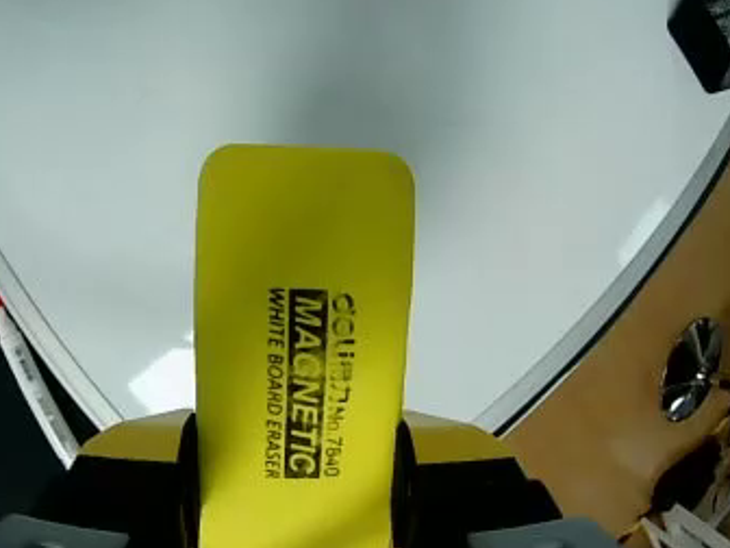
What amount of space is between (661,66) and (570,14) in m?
0.09

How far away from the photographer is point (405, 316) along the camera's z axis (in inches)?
3.78

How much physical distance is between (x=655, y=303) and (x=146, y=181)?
0.35m

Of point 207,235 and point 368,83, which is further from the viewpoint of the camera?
point 368,83

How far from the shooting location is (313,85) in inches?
8.75

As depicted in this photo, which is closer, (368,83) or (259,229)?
(259,229)

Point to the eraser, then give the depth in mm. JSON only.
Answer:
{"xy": [300, 351], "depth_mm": 90}

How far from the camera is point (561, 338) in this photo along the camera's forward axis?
27.1cm

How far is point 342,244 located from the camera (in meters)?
0.09

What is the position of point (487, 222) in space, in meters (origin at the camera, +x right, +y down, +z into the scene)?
(0.069, -0.027, 0.250)

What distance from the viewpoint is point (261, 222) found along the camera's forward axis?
90 millimetres

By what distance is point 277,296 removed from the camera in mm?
89

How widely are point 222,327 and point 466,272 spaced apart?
185 mm

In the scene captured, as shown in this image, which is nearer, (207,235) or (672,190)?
(207,235)

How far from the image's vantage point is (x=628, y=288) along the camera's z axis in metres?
0.28

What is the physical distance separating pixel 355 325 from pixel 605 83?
26.8cm

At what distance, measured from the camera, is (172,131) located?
21.1 centimetres

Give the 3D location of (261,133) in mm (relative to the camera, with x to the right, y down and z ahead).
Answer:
(-52, -71, 220)
